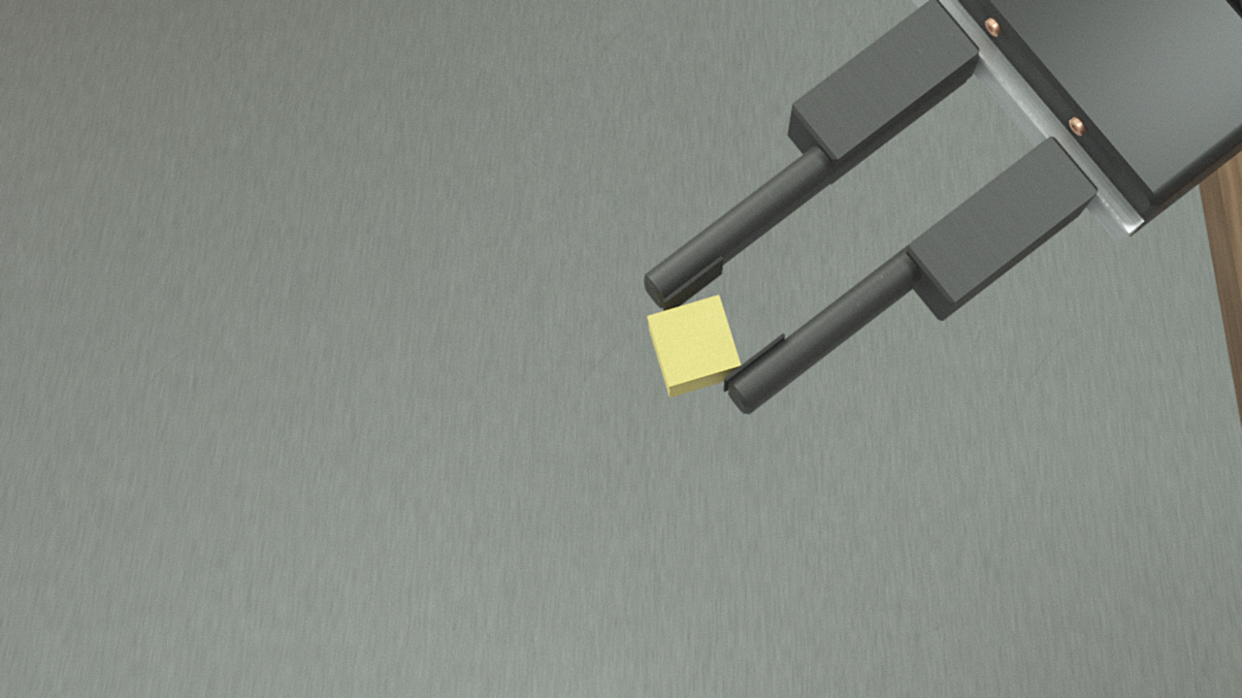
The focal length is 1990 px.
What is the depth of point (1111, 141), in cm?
50.6
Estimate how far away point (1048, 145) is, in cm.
51.4
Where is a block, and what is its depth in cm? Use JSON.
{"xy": [694, 345], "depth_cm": 51.1}
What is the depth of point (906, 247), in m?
0.516
